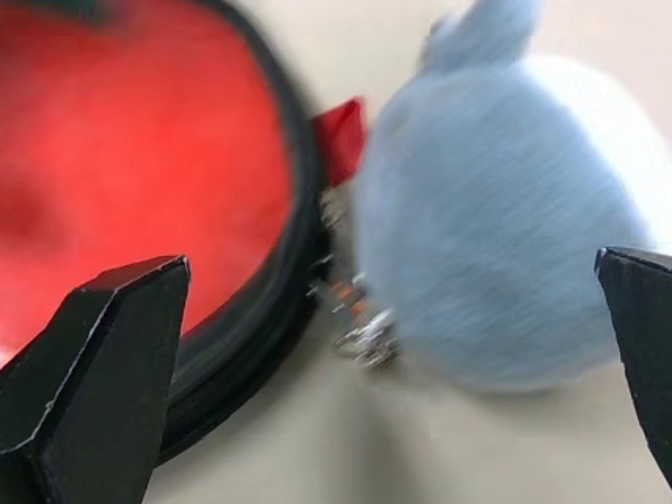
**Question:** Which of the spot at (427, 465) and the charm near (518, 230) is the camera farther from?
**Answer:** the spot at (427, 465)

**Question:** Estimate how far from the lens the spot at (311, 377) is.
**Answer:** 15.7 centimeters

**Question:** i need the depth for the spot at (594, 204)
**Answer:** 11.8 centimeters

